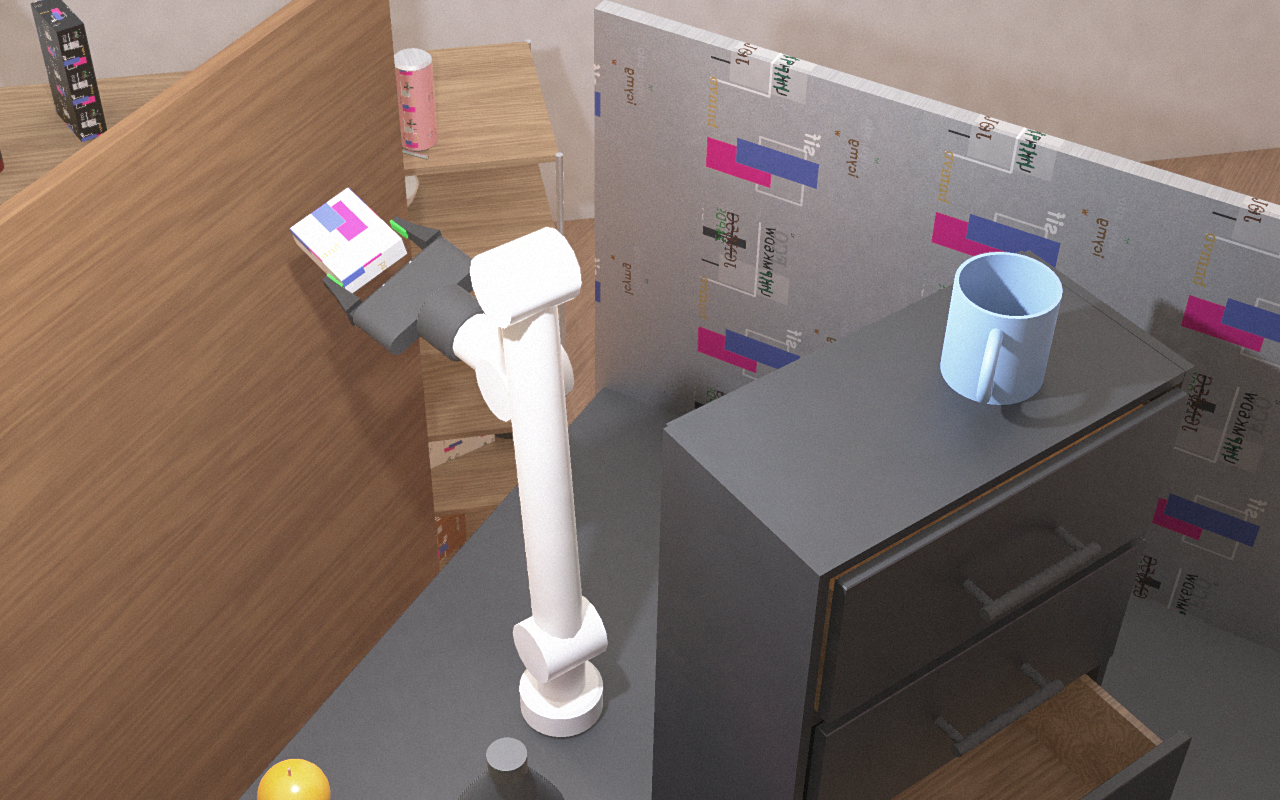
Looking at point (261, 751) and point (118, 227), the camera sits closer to point (118, 227).
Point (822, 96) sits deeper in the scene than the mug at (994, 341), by 41cm.
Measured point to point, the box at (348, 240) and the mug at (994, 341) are 69cm apart.
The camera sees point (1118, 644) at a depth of 181cm.
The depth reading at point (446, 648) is 180cm.
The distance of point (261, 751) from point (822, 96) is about 112cm.
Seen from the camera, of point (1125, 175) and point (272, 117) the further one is point (272, 117).
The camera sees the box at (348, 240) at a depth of 171cm.
